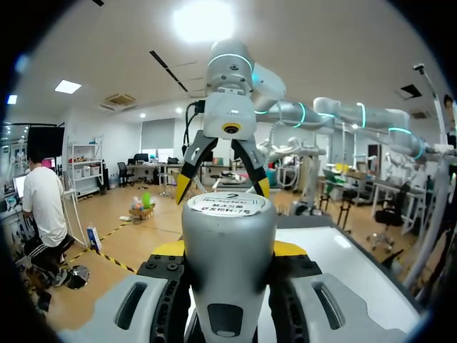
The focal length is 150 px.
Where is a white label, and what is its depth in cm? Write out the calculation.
Location: (233, 206)
Endpoints: (197, 202), (261, 207)
Span in pixels = √((261 - 197)² + (207 - 202)²) = 64 px
Real span ≈ 3.3 cm
Distance = focal length × real span / span in pixels = 150 × 3.3 / 64 = 7.7 cm
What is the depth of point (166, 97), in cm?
328.0
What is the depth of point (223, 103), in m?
0.214
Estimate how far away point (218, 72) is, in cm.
22.6
